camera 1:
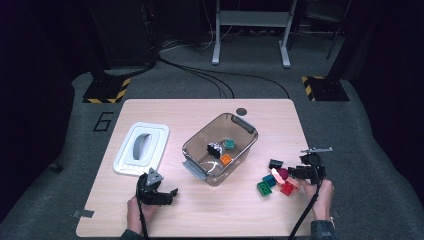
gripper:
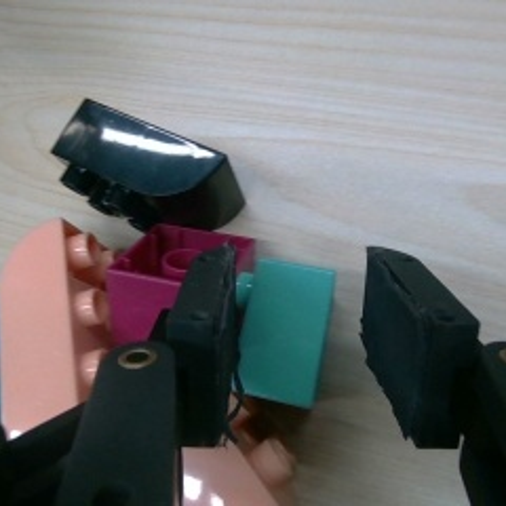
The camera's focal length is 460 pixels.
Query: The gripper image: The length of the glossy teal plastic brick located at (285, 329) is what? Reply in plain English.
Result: At its longest, the glossy teal plastic brick located at (285, 329) measures roughly 1in.
